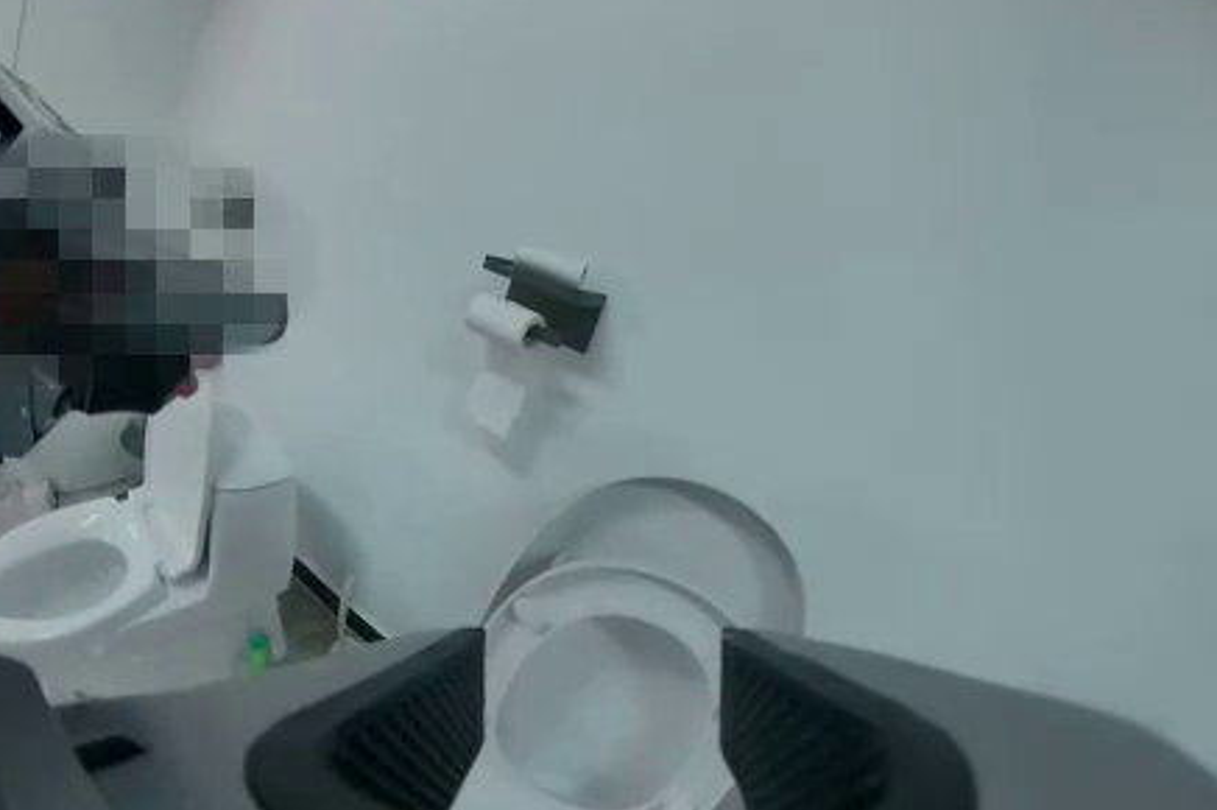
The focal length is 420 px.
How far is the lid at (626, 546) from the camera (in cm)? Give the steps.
Physical size ≈ 28.7 cm
Opposite edges: (534, 538), (793, 561)
Size in the image = sqrt((793 - 534)^2 + (561 - 538)^2) = 260 px
Distance from the camera = focal length * physical size / size in the image = 420 * 28.7 / 260 = 46.4 cm
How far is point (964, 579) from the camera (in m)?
0.479
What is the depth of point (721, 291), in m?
0.545
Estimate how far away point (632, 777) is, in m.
0.480
